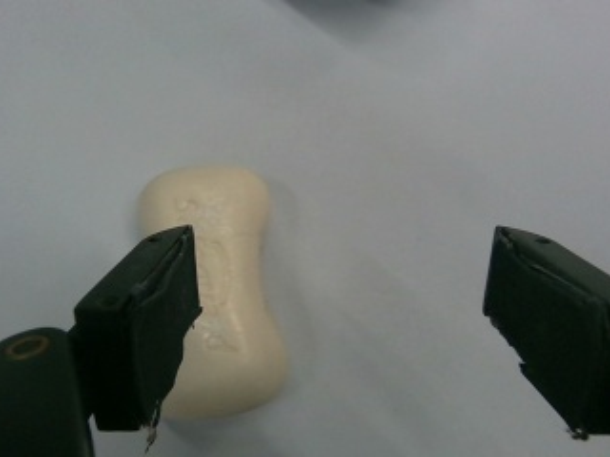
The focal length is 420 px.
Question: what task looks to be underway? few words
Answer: probably picking up a soap-like bar

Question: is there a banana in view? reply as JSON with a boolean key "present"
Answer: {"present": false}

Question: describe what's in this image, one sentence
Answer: A cream, soap-like bar with a narrowed middle lies on a plain light grey surface between two dark gripper fingers, with a blurry dark shape at the top edge.

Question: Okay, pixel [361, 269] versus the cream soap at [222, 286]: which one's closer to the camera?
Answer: cream soap at [222, 286]

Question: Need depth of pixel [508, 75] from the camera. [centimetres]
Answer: 21.3

